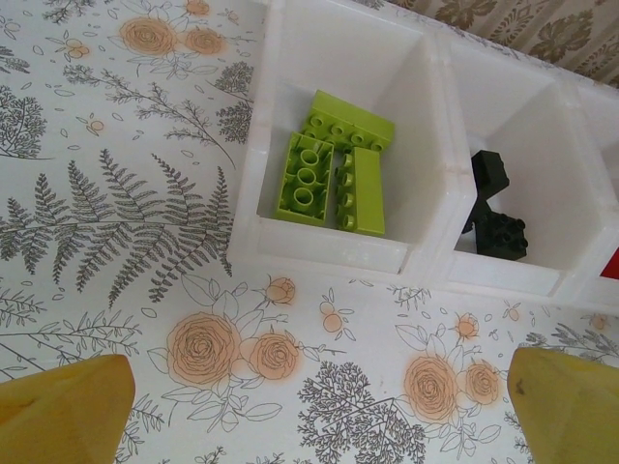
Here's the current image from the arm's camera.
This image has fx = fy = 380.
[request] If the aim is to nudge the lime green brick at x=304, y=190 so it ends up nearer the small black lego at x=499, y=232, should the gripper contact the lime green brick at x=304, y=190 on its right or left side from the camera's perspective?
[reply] left
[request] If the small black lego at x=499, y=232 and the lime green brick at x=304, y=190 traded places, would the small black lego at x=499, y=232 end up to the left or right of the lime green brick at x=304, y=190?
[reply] left
